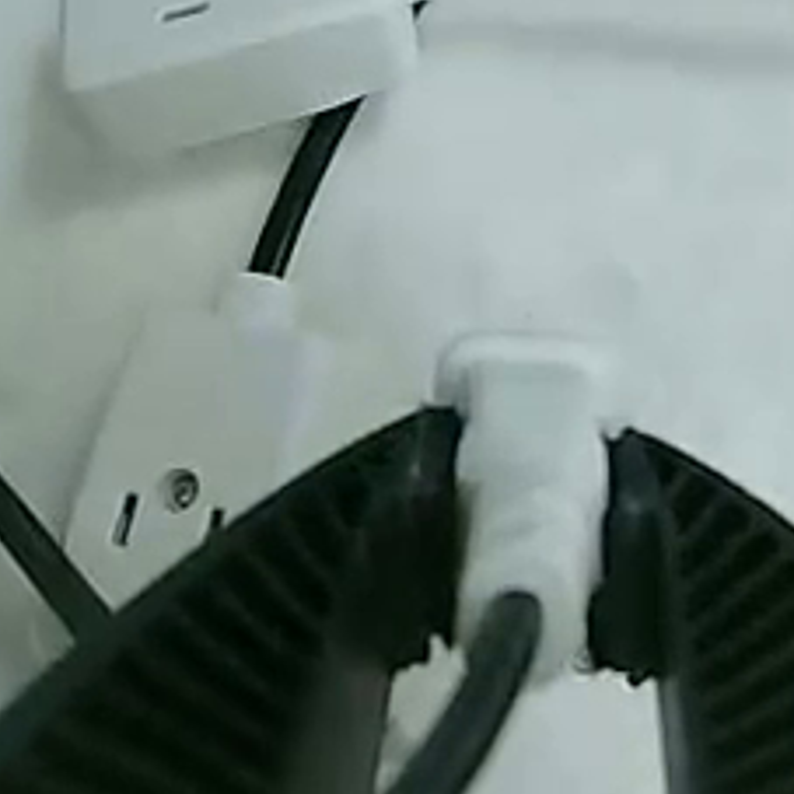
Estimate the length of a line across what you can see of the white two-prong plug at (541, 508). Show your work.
True span ≈ 1.1 cm
Edges: (463, 508), (603, 508)
Apparent span = 603 − 463 = 140 px
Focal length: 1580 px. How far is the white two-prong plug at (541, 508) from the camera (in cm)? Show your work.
Depth = focal length × true span ÷ apparent span = 1580 × 1.1 ÷ 140 = 12.4 cm
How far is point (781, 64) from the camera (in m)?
0.235
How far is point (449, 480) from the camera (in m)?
0.130
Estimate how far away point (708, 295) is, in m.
0.224
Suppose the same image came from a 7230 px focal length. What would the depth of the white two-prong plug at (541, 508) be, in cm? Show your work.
Depth = focal length × true span ÷ apparent span = 7230 × 1.1 ÷ 140 = 56.8 cm
